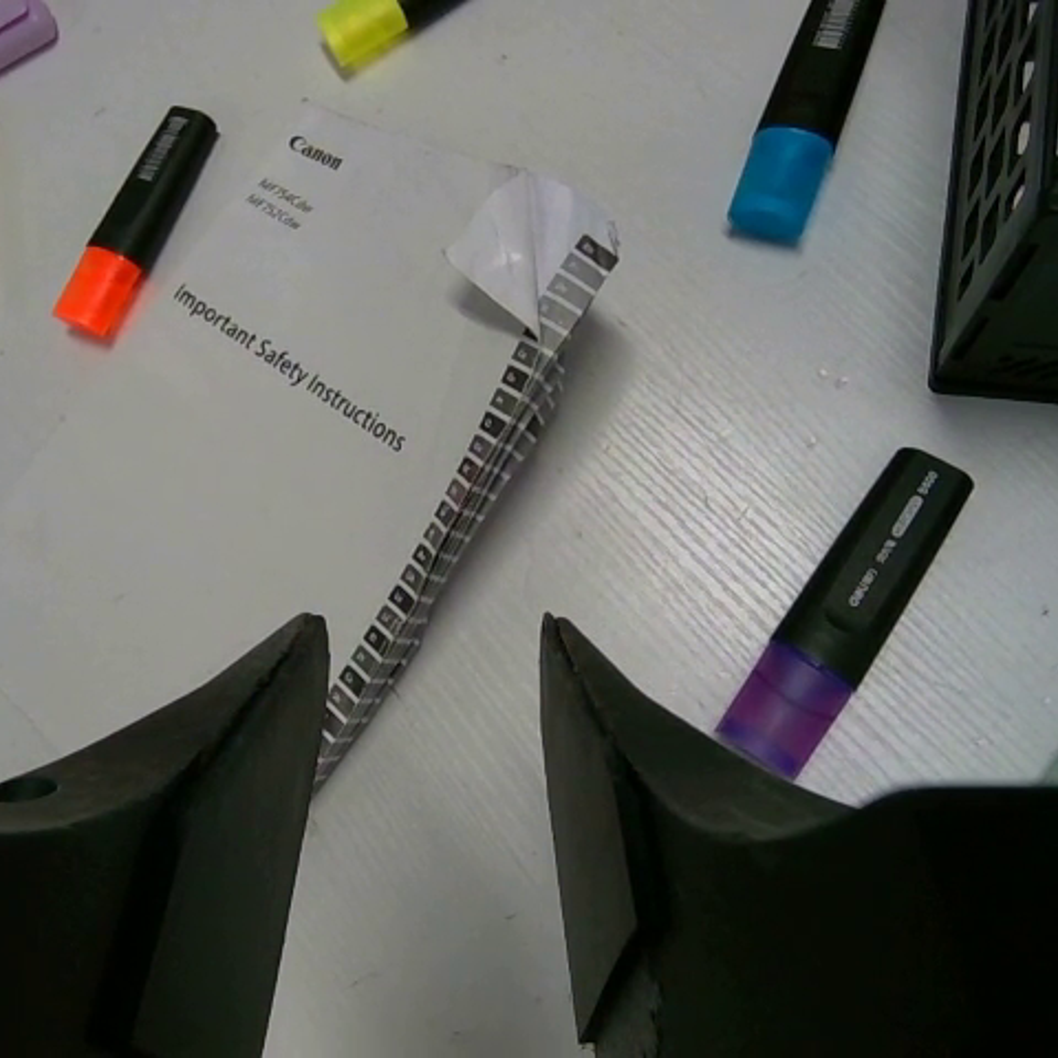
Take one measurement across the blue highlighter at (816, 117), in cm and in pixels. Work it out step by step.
Real span ≈ 2.7 cm
Opposite edges: (769, 101), (844, 128)
Span in the image = √((844 - 769)² + (128 - 101)²) = 80 px
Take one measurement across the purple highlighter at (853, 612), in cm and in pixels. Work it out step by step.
Real span ≈ 2.6 cm
Opposite edges: (807, 584), (887, 634)
Span in the image = √((887 - 807)² + (634 - 584)²) = 94 px
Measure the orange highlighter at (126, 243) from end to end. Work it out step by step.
Real span ≈ 10.6 cm
Opposite edges: (79, 330), (197, 113)
Span in the image = √((197 - 79)² + (330 - 113)²) = 247 px
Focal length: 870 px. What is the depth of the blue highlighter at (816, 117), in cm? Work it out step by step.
Depth = focal length × real span / span in the image = 870 × 2.7 / 80 = 29.4 cm
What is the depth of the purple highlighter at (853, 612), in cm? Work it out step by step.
Depth = focal length × real span / span in the image = 870 × 2.6 / 94 = 24.1 cm
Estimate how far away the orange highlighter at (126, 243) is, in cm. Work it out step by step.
Depth = focal length × real span / span in the image = 870 × 10.6 / 247 = 37.3 cm
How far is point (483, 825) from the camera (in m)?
0.274
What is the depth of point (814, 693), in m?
0.247
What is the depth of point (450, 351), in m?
0.282
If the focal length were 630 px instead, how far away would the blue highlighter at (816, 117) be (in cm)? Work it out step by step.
Depth = focal length × real span / span in the image = 630 × 2.7 / 80 = 21.3 cm
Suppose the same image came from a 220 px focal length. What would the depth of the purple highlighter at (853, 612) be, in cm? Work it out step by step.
Depth = focal length × real span / span in the image = 220 × 2.6 / 94 = 6.1 cm
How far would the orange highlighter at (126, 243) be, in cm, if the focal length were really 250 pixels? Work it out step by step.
Depth = focal length × real span / span in the image = 250 × 10.6 / 247 = 10.7 cm
